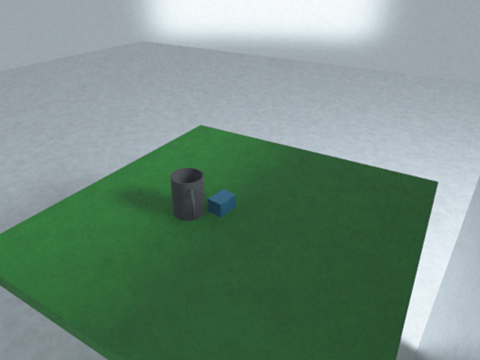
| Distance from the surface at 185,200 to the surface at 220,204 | 8.0 centimetres |
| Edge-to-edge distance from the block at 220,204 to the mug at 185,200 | 0.8 centimetres |
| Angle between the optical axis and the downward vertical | 60° |
